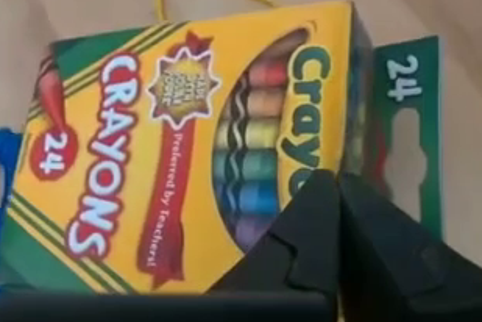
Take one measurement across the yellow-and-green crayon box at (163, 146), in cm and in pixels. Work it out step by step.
Actual size ≈ 9.3 cm
Endpoints: (22, 146), (361, 146)
Size in the image = 361 - 22 = 339 px
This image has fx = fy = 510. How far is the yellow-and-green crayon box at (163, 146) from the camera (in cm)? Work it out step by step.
Depth = focal length · actual size / size in the image = 510 · 9.3 / 339 = 14.0 cm
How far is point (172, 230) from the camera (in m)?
0.120
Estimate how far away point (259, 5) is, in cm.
18.8
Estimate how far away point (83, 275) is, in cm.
12.2
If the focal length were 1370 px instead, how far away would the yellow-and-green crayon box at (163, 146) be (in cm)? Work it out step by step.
Depth = focal length · actual size / size in the image = 1370 · 9.3 / 339 = 37.6 cm
